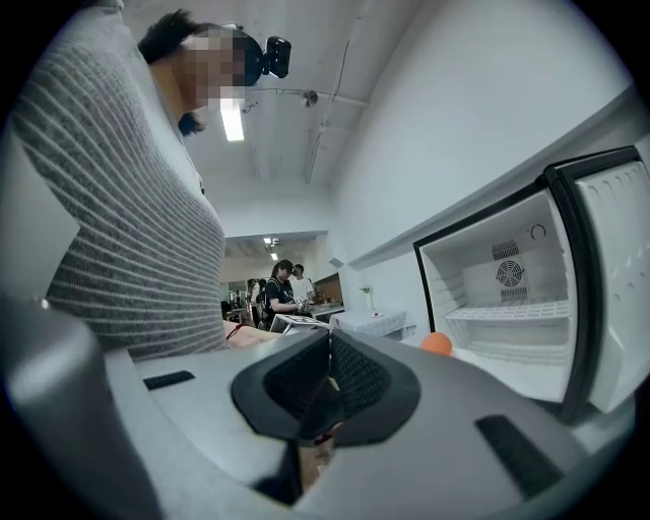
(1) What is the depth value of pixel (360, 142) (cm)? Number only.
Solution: 182.1
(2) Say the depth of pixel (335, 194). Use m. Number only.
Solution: 2.942
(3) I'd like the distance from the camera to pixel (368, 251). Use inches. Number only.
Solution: 78.1
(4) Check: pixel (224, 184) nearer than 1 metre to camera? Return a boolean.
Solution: false
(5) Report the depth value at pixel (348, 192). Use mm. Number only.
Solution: 2356
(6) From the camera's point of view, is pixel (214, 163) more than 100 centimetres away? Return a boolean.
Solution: true
